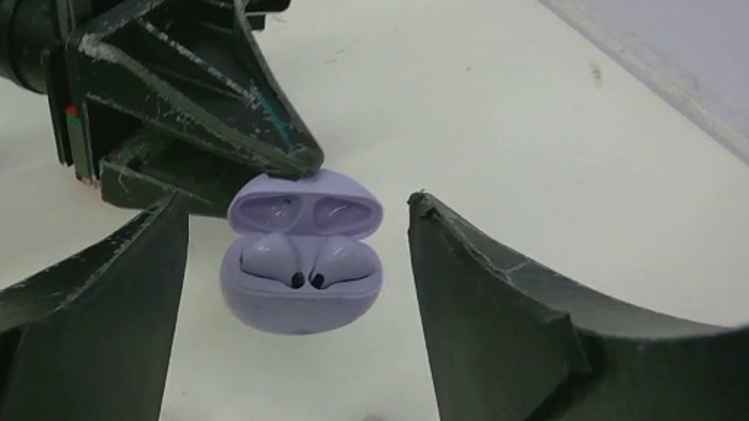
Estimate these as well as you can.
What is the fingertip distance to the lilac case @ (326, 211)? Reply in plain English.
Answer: The lilac case @ (326, 211) is 2.2 centimetres away.
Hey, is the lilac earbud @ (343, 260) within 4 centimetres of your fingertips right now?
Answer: Yep
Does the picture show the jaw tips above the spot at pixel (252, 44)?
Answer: Nope.
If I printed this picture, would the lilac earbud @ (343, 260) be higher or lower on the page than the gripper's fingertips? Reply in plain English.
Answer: The lilac earbud @ (343, 260) is lower in the picture.
